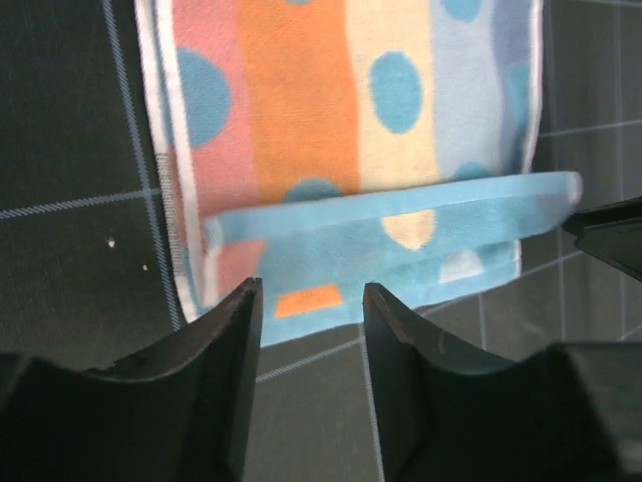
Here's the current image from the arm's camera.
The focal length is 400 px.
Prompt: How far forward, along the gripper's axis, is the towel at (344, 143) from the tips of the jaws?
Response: About 105 mm, forward only.

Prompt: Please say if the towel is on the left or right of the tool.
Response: Right, as far as I can tell.

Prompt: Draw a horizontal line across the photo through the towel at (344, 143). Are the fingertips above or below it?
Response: The fingertips appear below the towel at (344, 143) in the photo.

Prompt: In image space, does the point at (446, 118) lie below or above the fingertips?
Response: In the picture, the point at (446, 118) is above the fingertips.

